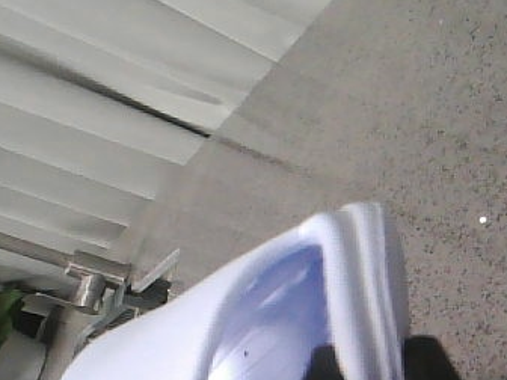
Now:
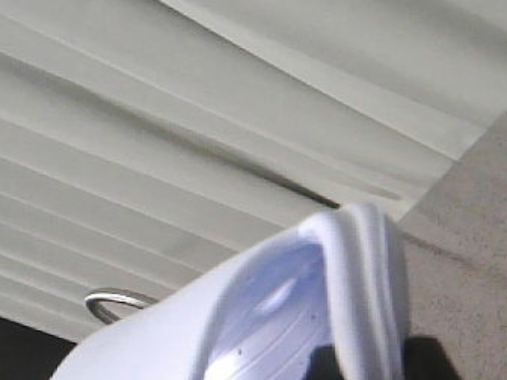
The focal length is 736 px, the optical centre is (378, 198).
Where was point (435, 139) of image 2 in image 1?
[253, 38]
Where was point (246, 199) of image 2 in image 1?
[48, 103]
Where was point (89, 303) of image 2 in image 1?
out of view
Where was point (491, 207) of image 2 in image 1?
[308, 108]
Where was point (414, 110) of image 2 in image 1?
[228, 6]
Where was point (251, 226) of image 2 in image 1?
[56, 134]
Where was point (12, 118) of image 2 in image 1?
out of view
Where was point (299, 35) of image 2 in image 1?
out of view
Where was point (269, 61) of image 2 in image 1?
out of view
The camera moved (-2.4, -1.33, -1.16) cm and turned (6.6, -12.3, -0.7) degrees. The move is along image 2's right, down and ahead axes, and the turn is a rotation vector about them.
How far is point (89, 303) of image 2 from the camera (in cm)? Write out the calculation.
Same point in image 1: out of view, so can't triangulate
Estimated depth ≈ 131.6 cm
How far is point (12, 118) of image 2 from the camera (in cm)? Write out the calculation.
Same point in image 1: out of view, so can't triangulate
Estimated depth ≈ 106.9 cm
